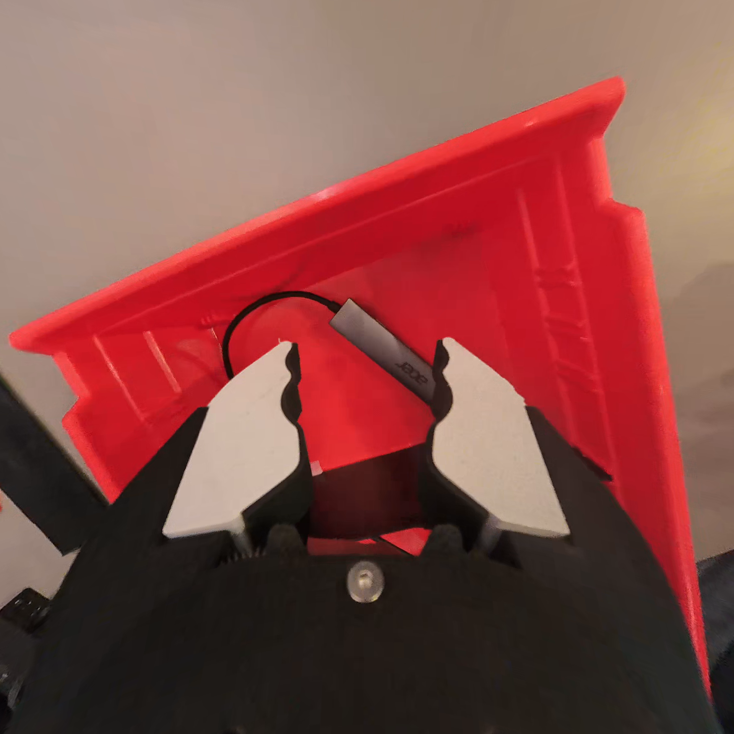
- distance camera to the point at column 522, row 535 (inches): 2.3
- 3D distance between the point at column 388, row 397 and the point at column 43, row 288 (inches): 10.0
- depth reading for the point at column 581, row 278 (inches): 4.6
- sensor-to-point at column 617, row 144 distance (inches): 6.8
